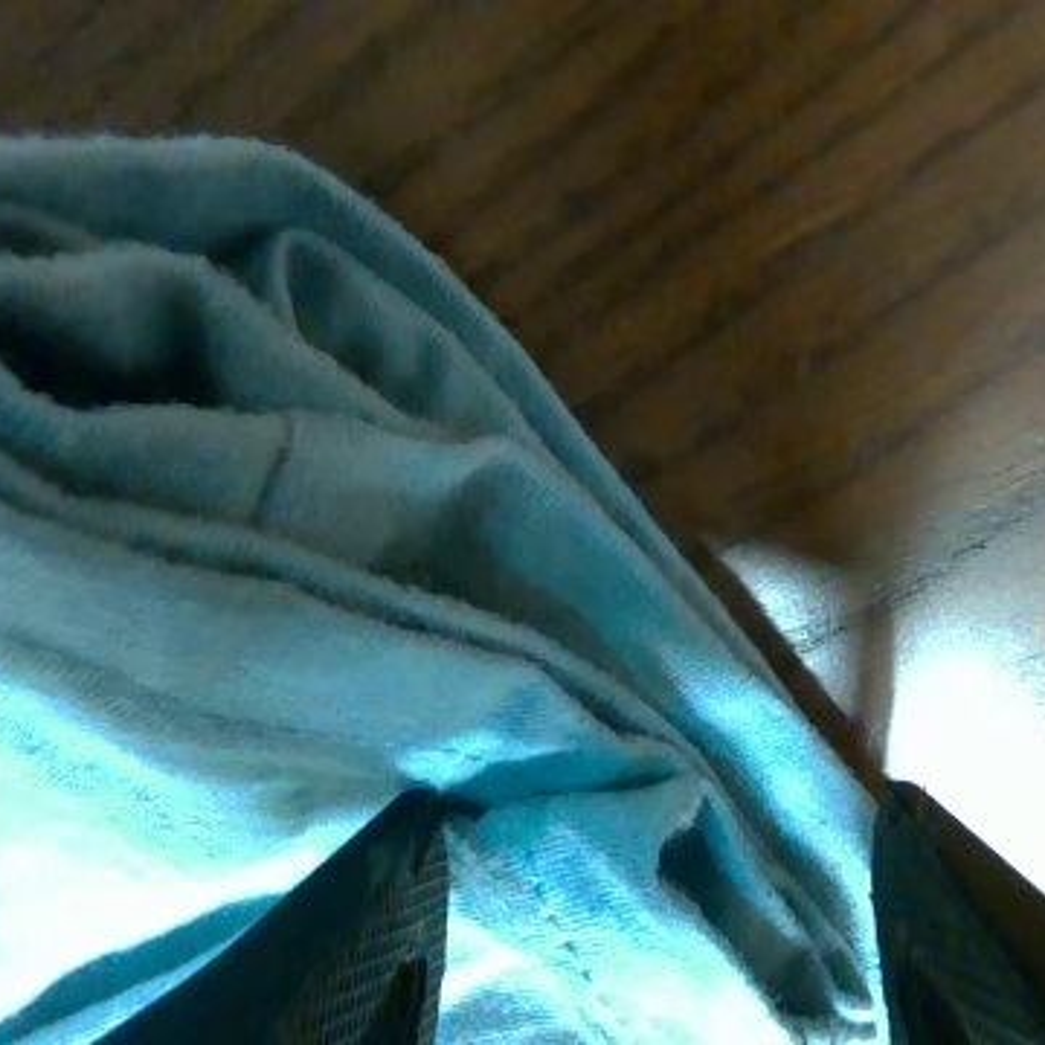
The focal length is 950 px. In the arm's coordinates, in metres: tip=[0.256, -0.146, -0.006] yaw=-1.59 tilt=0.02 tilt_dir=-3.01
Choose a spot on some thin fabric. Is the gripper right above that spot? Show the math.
Thin fabric: at (207, 567)
Where the gripper would land: (651, 864)
Gap right in the picture ≈ -0.036 m
Gap up in the picture ≈ 0.036 m
Picture right, in the arm's axes = (cos(yaw), sin(yaw)) = (cos(-1.59), sin(-1.59)) = (-0.019, -1.000)
Picture up, in the arm's axes = (-sin(yaw), cos(yaw)) = (1.000, -0.019)
Move = gap right × picture right + gap up × picture up = -0.036 × (-0.019, -1.000) + 0.036 × (1.000, -0.019) = (0.037, 0.035) m
Target = tip + move = (0.256, -0.146) + (0.037, 0.035) = (0.293, -0.111) m
Length of the move = √(0.037² + 0.035²) = 0.051 m
Lined up (within 0.02 m)? 0.051 ≥ 0.02, so no
